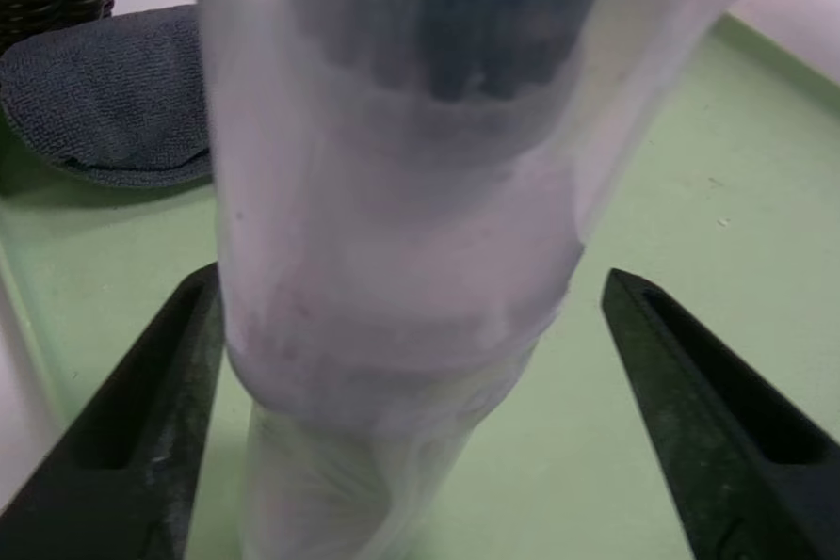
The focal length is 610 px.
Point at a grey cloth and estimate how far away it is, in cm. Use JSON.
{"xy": [103, 93], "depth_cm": 18.6}
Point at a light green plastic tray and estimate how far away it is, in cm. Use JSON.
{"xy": [789, 216], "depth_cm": 25.7}
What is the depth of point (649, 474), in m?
0.178
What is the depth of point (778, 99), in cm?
31.2
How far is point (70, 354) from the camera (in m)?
0.179
